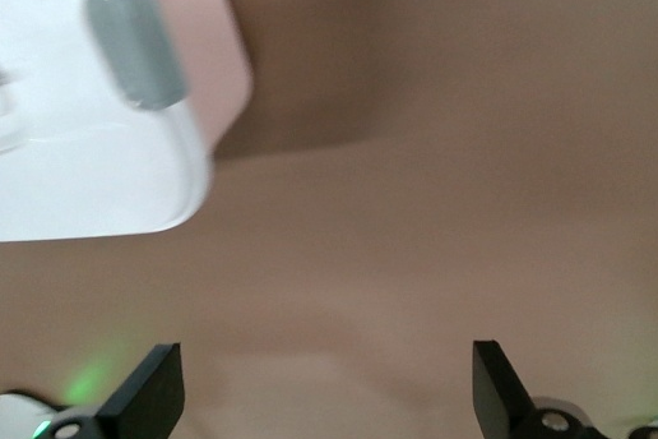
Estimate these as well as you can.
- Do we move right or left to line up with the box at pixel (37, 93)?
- left
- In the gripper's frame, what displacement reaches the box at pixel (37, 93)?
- left 6.9in / up 3.6in / forward 5.3in
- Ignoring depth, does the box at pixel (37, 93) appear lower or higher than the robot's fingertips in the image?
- higher
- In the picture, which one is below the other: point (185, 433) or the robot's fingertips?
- point (185, 433)
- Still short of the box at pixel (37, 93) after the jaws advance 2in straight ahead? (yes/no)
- yes
